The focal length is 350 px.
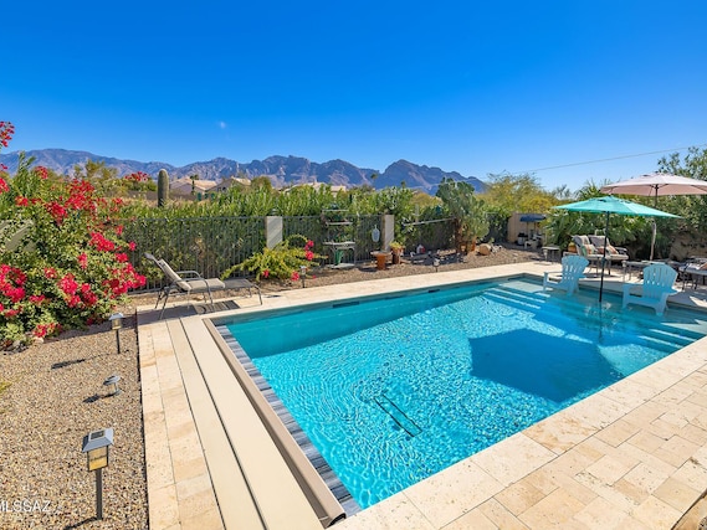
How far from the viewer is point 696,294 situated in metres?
9.17

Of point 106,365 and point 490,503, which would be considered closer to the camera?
point 490,503

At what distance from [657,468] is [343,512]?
8.48 ft

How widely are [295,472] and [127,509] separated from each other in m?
1.18

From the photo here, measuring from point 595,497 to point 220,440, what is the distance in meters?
3.02

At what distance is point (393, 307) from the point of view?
8.69m

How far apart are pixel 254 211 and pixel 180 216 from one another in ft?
6.68

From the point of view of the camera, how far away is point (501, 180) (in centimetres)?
3794

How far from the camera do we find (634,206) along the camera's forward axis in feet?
26.3

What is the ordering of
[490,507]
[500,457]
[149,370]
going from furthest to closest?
[149,370] > [500,457] > [490,507]

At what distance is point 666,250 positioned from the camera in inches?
544

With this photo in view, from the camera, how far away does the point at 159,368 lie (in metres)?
4.56

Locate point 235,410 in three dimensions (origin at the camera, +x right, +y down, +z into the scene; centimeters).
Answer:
(-126, 154, 370)

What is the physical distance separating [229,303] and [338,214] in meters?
5.24

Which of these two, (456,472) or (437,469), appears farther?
(437,469)

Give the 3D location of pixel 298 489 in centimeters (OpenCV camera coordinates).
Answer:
(-42, 170, 266)

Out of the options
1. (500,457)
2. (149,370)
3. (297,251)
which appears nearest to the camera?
(500,457)

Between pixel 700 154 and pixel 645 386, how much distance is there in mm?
24066

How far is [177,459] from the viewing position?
2.86m

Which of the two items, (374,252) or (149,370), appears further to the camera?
(374,252)

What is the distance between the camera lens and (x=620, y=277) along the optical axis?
11.3 metres

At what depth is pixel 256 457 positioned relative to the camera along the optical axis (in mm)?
2974

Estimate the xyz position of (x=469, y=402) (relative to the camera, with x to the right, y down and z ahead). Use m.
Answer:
(1.51, 1.81, 4.70)
